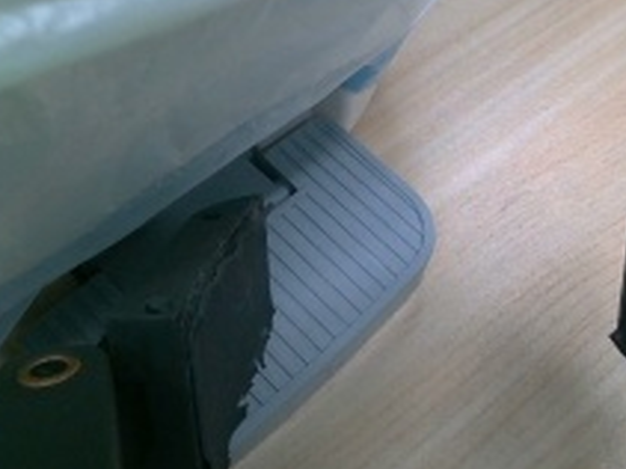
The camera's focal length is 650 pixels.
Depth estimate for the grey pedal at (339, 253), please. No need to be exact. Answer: 12 cm.
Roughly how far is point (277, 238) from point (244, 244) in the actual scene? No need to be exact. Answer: 4 cm.
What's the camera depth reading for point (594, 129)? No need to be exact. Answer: 14 cm.
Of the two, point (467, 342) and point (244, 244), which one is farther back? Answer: Point (467, 342).
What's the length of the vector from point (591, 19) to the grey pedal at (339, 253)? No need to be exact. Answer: 10 cm.
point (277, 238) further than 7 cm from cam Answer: Yes.
